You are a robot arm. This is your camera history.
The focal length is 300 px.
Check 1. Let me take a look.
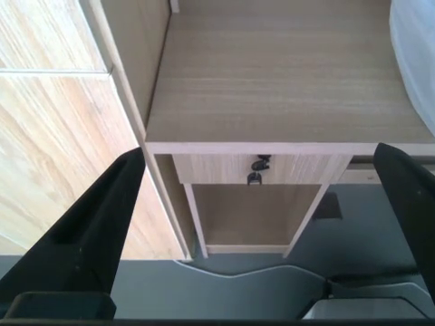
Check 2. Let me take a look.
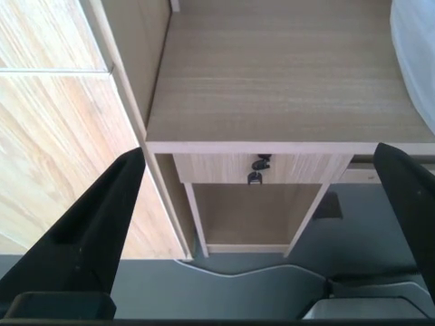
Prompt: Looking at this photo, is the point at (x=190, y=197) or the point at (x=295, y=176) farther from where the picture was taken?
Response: The point at (x=190, y=197).

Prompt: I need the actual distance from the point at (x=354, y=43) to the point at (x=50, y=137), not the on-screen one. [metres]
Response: 0.535 m.

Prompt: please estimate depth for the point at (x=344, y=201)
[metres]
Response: 1.149 m.

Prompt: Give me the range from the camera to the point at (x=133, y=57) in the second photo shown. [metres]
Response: 0.396 m.

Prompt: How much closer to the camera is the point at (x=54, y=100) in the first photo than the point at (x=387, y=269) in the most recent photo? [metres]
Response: 0.616 m.

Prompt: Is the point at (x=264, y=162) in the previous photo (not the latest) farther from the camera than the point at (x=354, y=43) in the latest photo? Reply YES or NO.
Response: NO.

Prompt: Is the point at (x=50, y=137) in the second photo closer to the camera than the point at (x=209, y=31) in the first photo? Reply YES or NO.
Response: YES.

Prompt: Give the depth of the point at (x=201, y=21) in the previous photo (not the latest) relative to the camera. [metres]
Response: 0.591 m.

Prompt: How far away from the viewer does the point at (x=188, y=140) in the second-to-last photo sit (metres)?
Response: 0.429 m.

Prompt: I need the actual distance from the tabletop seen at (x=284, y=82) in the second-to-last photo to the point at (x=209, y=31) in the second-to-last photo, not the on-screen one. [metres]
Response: 0.185 m.

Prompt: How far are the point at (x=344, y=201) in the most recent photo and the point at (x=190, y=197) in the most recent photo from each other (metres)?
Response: 0.753 m.

